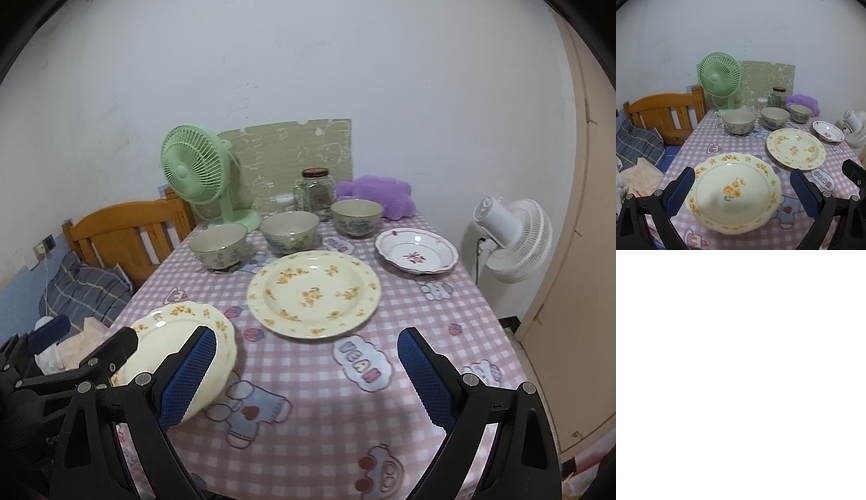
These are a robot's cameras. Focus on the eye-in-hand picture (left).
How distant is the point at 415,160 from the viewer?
2.049 feet

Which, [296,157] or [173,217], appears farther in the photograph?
[173,217]

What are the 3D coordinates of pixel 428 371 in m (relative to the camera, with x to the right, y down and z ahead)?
(0.049, 0.043, 0.080)

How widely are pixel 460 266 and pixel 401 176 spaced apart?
0.365 m

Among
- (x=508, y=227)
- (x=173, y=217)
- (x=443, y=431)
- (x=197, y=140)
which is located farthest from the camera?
(x=173, y=217)

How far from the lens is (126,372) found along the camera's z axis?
0.810 feet

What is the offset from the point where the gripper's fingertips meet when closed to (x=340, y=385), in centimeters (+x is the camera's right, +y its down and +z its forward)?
(4.0, 10.9, 12.5)

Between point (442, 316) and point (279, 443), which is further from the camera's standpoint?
point (442, 316)

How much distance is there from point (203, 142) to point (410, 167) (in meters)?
0.585

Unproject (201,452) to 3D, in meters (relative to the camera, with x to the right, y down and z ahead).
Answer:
(-0.116, 0.210, 0.181)

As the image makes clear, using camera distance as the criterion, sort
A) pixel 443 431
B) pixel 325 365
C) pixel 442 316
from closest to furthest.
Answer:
pixel 443 431 → pixel 325 365 → pixel 442 316

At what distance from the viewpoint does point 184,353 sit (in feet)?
0.281

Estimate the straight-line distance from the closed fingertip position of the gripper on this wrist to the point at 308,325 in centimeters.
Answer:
17.8

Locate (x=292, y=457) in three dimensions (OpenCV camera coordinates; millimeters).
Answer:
(-14, 197, 183)

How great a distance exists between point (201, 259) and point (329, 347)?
0.979 ft

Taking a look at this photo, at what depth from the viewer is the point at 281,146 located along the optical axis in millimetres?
639

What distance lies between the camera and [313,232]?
462 millimetres

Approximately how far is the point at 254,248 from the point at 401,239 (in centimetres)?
34.2

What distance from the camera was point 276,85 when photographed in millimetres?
534

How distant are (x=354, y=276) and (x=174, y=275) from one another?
39.4 cm

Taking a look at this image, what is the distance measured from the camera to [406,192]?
61.3 centimetres

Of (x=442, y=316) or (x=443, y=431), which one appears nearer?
(x=443, y=431)

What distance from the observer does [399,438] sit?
186mm

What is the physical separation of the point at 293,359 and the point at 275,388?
4.8 cm

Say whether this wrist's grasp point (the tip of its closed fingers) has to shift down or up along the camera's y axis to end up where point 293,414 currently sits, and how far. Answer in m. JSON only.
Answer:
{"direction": "down", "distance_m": 0.132}

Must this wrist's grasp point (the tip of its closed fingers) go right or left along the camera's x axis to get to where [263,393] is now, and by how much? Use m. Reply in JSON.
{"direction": "left", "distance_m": 0.052}

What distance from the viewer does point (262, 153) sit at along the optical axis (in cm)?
65.4
